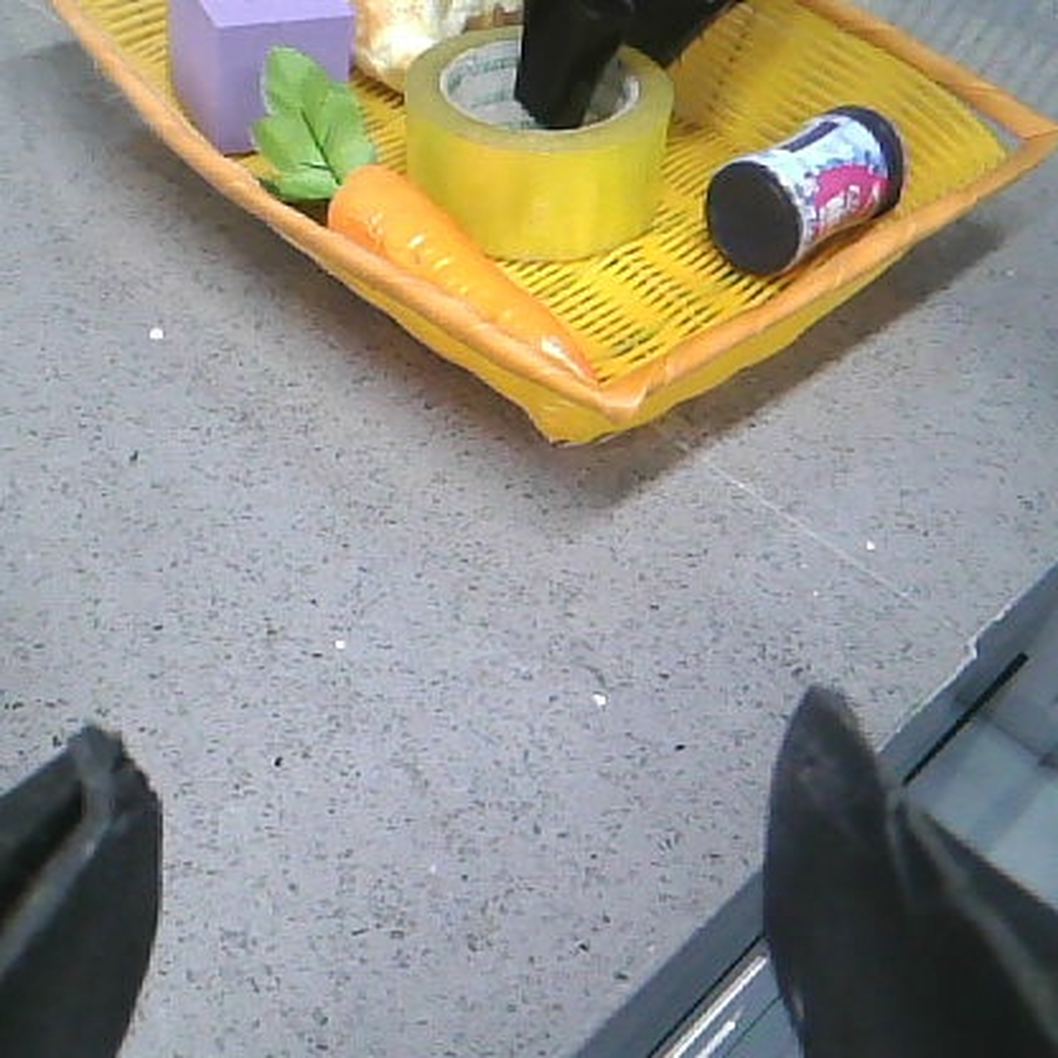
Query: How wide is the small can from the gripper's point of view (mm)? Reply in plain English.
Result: Around 41mm, I'd say.
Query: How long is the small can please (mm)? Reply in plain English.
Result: 85mm, roughly.
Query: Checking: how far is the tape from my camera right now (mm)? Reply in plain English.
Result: It's about 491mm away.
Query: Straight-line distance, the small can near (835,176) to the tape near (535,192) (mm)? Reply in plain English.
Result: About 119mm.
